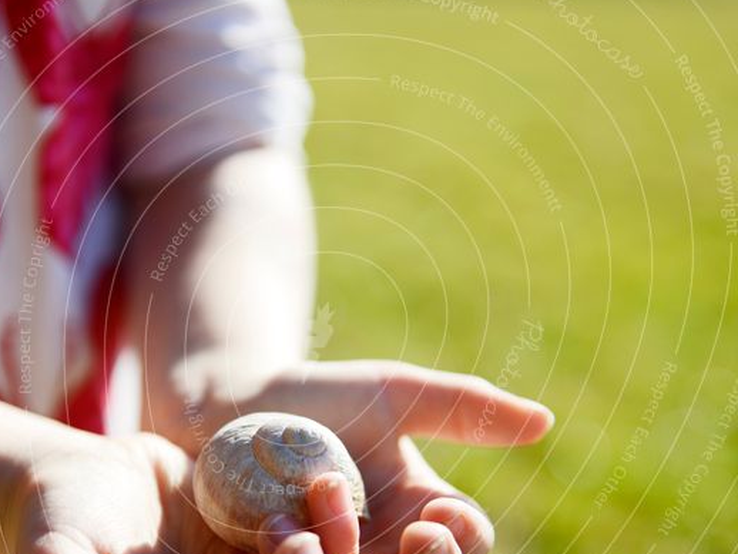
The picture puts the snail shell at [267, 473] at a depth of 47 centimetres.
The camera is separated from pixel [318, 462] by 47 centimetres.
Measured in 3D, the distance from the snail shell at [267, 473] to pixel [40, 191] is 10 centimetres.
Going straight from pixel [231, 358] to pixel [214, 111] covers 7 centimetres.
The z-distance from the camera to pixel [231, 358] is 51 centimetres.
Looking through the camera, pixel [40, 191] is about 51 centimetres away.
